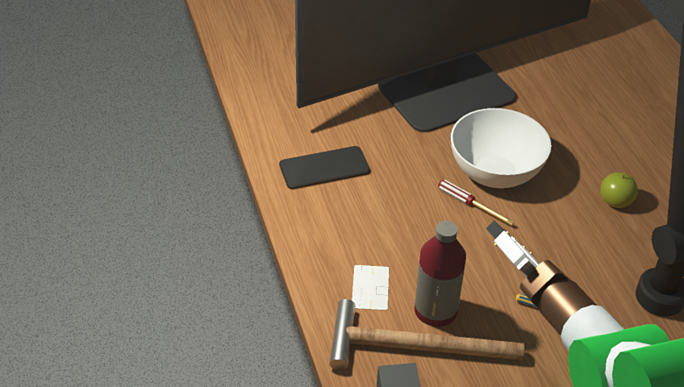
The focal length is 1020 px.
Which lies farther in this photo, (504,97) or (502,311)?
(504,97)

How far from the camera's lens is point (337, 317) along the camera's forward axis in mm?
1495

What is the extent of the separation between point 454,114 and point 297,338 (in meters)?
0.738

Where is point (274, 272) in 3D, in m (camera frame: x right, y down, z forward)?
(-0.163, 0.192, 2.460)

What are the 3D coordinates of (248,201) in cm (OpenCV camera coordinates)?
(-24.3, 2.0, 263.2)

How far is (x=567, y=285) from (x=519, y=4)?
2.817 ft

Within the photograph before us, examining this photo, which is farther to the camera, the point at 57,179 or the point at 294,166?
the point at 57,179

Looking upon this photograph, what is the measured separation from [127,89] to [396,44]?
1.390 m

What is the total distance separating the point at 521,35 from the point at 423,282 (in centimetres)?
64.6

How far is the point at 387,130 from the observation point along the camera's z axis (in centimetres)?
182.6

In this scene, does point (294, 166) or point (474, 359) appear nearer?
point (474, 359)

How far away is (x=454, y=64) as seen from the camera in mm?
1876

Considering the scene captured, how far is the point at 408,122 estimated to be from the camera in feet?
6.024

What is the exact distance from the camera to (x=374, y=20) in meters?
1.696

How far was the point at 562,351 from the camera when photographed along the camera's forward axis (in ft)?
4.869

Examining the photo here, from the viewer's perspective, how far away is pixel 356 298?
154.7 centimetres

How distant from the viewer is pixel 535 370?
146.0 centimetres
